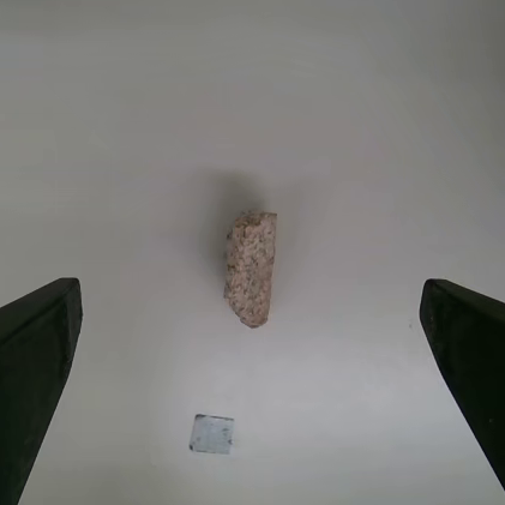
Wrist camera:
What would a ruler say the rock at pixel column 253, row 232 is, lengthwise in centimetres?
~6.0 centimetres.
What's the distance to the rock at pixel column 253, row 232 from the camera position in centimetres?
~23.8 centimetres.
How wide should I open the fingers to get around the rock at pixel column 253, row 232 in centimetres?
~2.3 centimetres.
